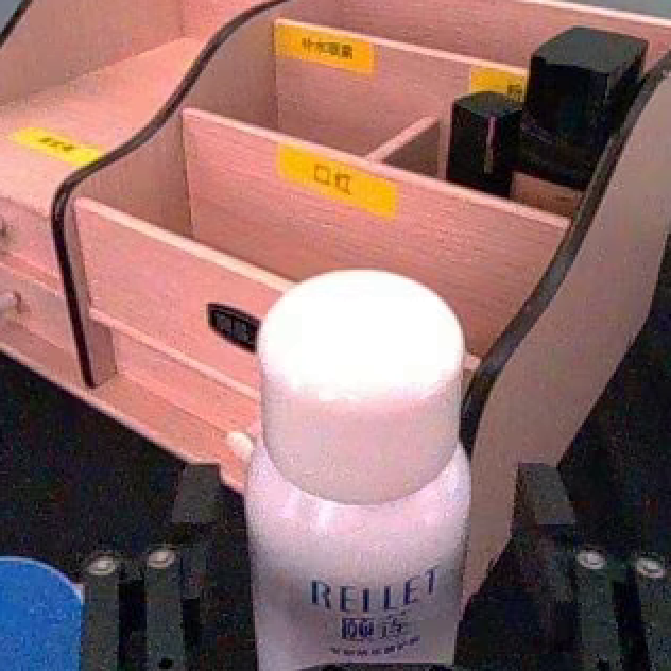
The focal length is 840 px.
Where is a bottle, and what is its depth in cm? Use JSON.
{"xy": [357, 483], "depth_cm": 13.8}
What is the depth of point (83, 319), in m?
0.315
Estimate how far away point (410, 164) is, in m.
0.317
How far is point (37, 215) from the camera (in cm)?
31.3
